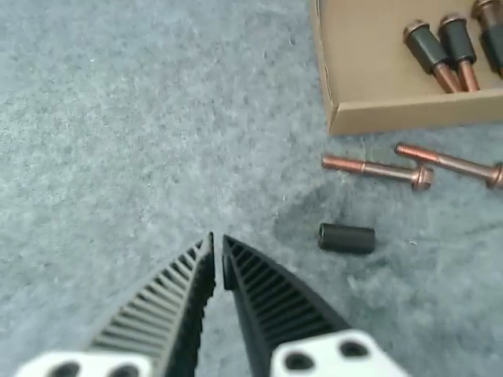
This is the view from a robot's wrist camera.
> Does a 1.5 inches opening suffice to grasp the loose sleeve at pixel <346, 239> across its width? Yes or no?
yes
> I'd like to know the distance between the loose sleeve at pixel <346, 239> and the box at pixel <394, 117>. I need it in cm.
roughly 8.3 centimeters
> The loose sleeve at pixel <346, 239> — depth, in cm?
roughly 21.5 centimeters
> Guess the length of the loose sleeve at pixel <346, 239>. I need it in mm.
roughly 33 millimeters
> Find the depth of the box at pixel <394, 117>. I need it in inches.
roughly 8.9 inches
